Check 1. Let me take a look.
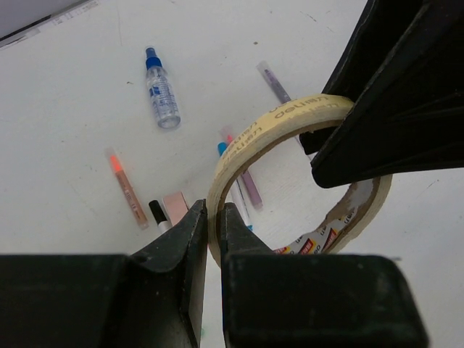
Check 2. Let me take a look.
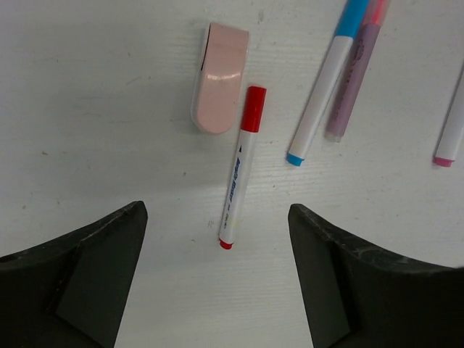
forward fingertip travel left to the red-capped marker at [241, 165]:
5.4 centimeters
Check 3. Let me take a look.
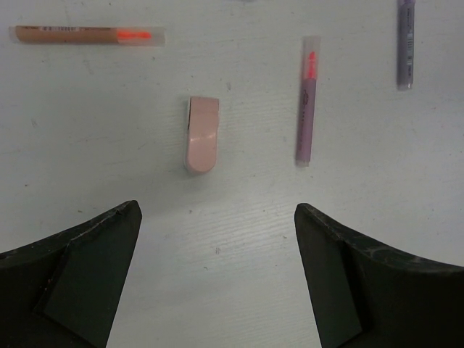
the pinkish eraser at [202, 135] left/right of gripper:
left
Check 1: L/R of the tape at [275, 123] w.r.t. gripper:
right
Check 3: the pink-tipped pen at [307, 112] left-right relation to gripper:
right
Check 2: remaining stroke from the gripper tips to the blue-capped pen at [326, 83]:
9.3 centimeters
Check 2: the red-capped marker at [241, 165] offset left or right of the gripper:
right: 1.6 centimeters
